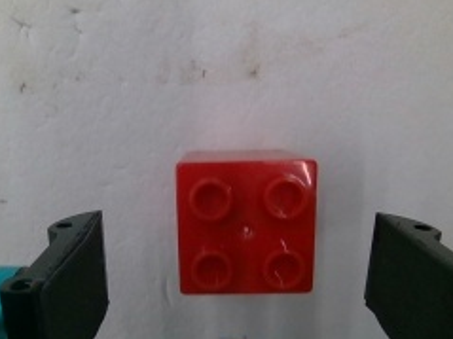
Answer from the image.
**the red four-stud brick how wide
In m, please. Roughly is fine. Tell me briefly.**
Looks like 0.03 metres.

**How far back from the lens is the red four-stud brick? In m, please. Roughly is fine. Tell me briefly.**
Roughly 0.09 metres from the viewpoint.

